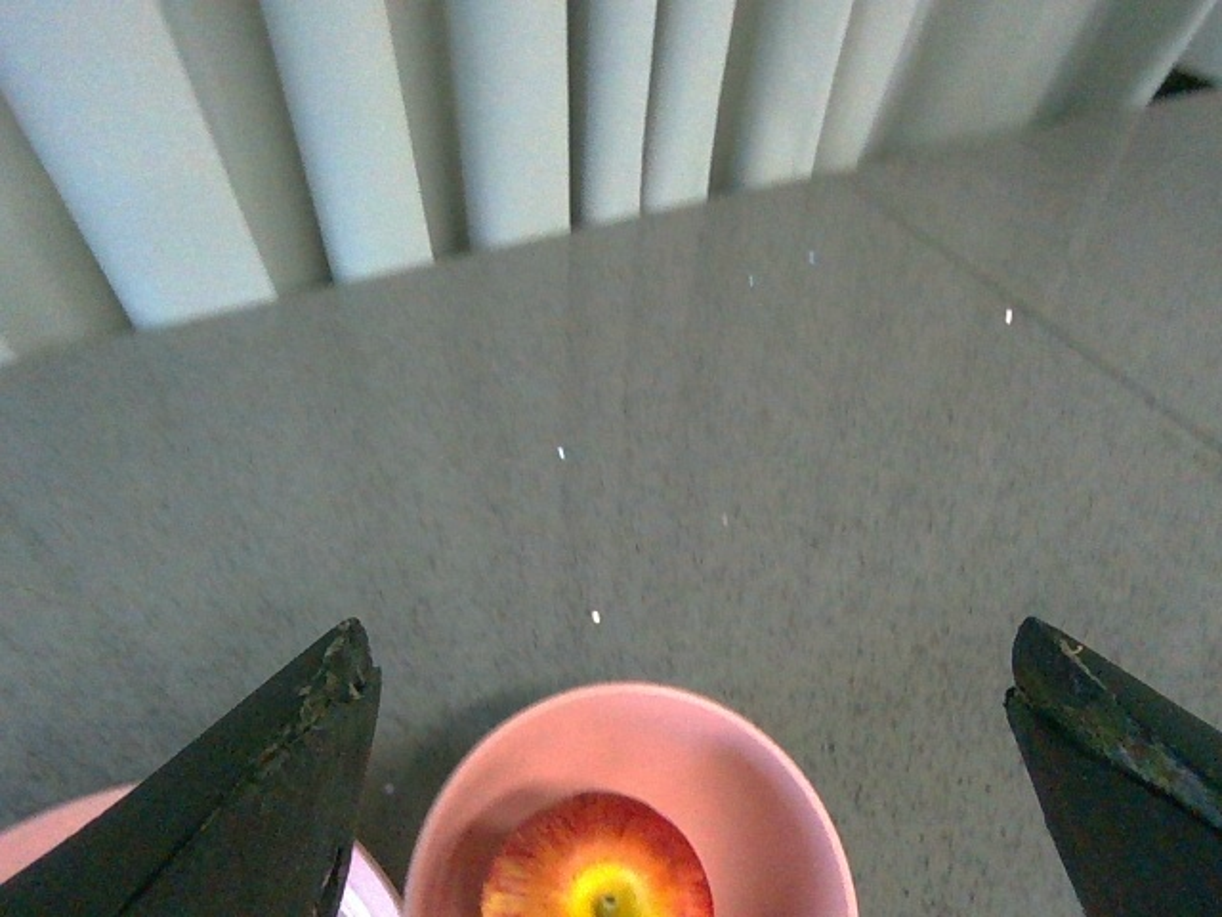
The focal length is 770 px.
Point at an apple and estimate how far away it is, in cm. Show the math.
Position in the image: (596, 854)
Edges: (499, 854), (695, 854)
Apparent span = 695 − 499 = 196 px
Actual span ≈ 5.8 cm
Distance from the camera = focal length × actual span / apparent span = 770 × 5.8 / 196 = 22.8 cm
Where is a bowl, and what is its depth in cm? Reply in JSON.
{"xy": [663, 746], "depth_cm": 27.7}
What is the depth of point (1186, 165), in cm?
74.1
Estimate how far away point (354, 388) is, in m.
0.46
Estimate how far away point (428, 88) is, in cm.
47.4
